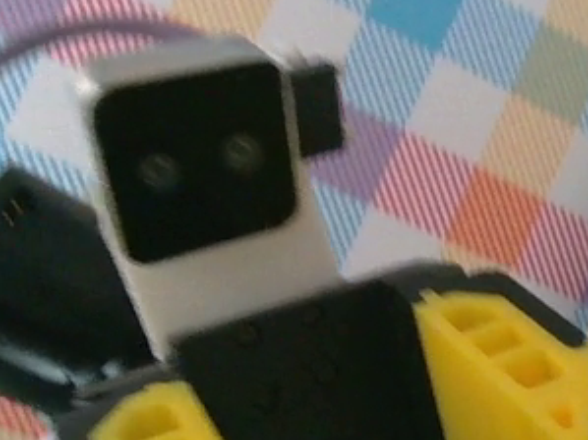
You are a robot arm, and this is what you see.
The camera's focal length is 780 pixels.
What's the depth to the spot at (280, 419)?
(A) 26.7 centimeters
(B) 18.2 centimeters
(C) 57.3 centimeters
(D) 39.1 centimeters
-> (B)
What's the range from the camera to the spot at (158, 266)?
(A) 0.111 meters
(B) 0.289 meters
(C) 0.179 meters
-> (C)
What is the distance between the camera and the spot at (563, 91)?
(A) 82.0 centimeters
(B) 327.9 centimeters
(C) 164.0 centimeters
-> (A)
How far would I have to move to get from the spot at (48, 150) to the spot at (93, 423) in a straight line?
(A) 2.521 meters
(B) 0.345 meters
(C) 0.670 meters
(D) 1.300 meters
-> (C)
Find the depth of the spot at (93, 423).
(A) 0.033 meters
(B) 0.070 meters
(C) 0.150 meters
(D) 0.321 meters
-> (C)
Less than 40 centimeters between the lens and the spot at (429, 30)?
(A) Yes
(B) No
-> (B)
